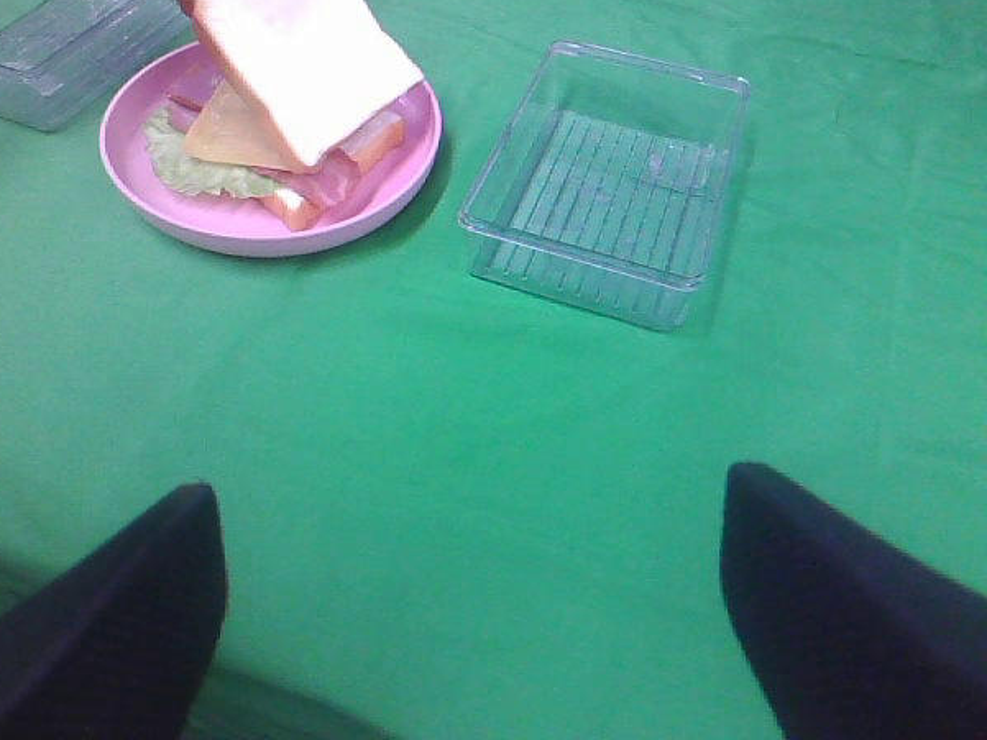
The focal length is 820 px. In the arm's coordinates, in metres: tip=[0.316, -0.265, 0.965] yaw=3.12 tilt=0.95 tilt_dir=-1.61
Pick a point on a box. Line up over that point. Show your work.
Box: at (595, 205)
Going straight down, the gripper lands at: (428, 737)
Gap right in the image ~ 0.102 m
Gap up in the image ~ 0.300 m
Image right, in the arm's axes = (cos(yaw), sin(yaw)) = (cos(3.12), sin(3.12)) = (-1.000, 0.022)
Image up, in the arm's axes = (-sin(yaw), cos(yaw)) = (-0.022, -1.000)
Move = gap right * image right + gap up * image up = 0.102 * (-1.000, 0.022) + 0.300 * (-0.022, -1.000) = (-0.109, -0.298) m
Target = tip + move = (0.316, -0.265) + (-0.109, -0.298) = (0.207, -0.563) m
Length of the move = sqrt((-0.109)**2 + (-0.298)**2) = 0.317 m
Lined up to begin with (within 0.02 m)? 0.317 >= 0.02, so no
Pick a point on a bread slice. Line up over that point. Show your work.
Bread slice: at (294, 38)
Going straight down, the gripper lands at: (428, 737)
Gap right in the image ~ -0.078 m
Gap up in the image ~ 0.343 m
Image right, in the arm's axes = (cos(yaw), sin(yaw)) = (cos(3.12), sin(3.12)) = (-1.000, 0.022)
Image up, in the arm's axes = (-sin(yaw), cos(yaw)) = (-0.022, -1.000)
Move = gap right * image right + gap up * image up = -0.078 * (-1.000, 0.022) + 0.343 * (-0.022, -1.000) = (0.070, -0.345) m
Target = tip + move = (0.316, -0.265) + (0.070, -0.345) = (0.386, -0.610) m
Length of the move = sqrt(0.070**2 + (-0.345)**2) = 0.352 m
Lined up to begin with (within 0.02 m)? 0.352 >= 0.02, so no
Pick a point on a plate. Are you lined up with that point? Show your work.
Plate: at (222, 223)
Going straight down, the gripper lands at: (428, 737)
Gap right in the image ~ -0.122 m
Gap up in the image ~ 0.271 m
Image right, in the arm's axes = (cos(yaw), sin(yaw)) = (cos(3.12), sin(3.12)) = (-1.000, 0.022)
Image up, in the arm's axes = (-sin(yaw), cos(yaw)) = (-0.022, -1.000)
Move = gap right * image right + gap up * image up = -0.122 * (-1.000, 0.022) + 0.271 * (-0.022, -1.000) = (0.116, -0.274) m
Target = tip + move = (0.316, -0.265) + (0.116, -0.274) = (0.432, -0.539) m
Length of the move = sqrt(0.116**2 + (-0.274)**2) = 0.298 m
Lined up (within 0.02 m)? 0.298 >= 0.02, so no
